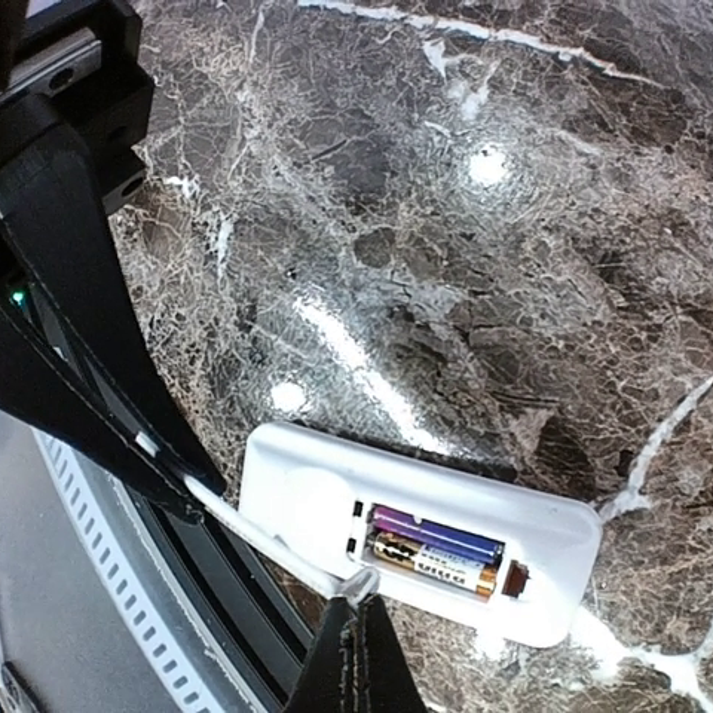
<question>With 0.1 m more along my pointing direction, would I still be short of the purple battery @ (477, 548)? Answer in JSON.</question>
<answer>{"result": false}</answer>
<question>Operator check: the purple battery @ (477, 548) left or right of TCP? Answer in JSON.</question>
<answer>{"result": "right"}</answer>
